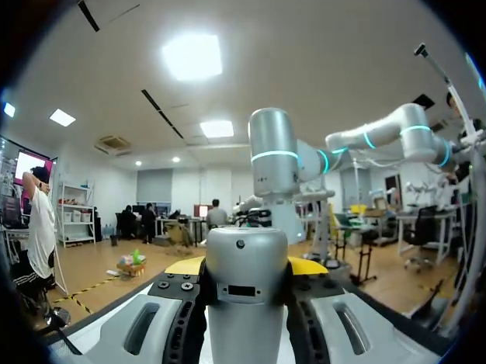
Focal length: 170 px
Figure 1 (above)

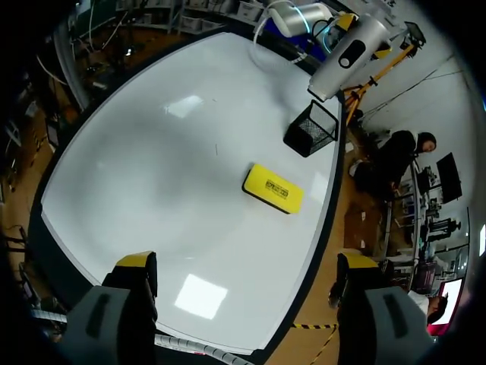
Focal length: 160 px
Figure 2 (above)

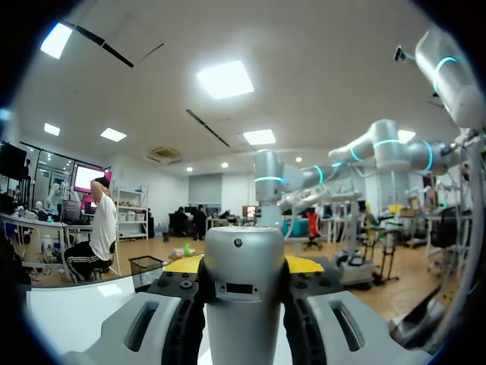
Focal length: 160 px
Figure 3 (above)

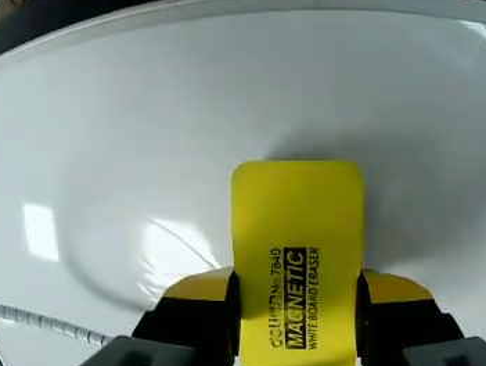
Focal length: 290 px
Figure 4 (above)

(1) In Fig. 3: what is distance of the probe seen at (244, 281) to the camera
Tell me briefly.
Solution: It's roughly 0.07 m from the lens.
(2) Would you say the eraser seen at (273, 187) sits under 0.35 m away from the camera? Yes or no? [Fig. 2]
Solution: Yes.
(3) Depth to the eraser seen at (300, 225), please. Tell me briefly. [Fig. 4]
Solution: Around 0.09 m.
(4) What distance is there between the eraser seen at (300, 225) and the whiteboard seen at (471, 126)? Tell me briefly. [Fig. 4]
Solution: It's about 0.10 m.
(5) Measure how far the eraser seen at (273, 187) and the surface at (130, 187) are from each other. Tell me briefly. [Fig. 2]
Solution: Just about 0.25 m.
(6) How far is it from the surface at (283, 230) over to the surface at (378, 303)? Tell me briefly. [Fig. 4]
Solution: The distance is about 0.04 m.
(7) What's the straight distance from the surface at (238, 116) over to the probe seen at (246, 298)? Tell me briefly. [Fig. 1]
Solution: That's roughly 2.97 m.
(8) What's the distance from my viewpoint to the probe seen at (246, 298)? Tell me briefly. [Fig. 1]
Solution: Estimated at 0.07 m.
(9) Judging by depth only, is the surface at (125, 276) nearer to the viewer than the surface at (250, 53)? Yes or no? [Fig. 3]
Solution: Yes.
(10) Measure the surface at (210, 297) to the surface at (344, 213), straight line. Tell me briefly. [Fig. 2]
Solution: 1.62 m or so.
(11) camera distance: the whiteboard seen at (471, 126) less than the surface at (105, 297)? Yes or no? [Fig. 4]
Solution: Yes.
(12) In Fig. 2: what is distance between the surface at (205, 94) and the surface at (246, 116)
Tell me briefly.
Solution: Roughly 0.11 m.
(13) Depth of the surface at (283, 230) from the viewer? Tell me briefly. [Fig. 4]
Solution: The depth is 0.10 m.
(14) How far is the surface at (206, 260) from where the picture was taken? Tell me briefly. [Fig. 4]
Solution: 0.15 m.
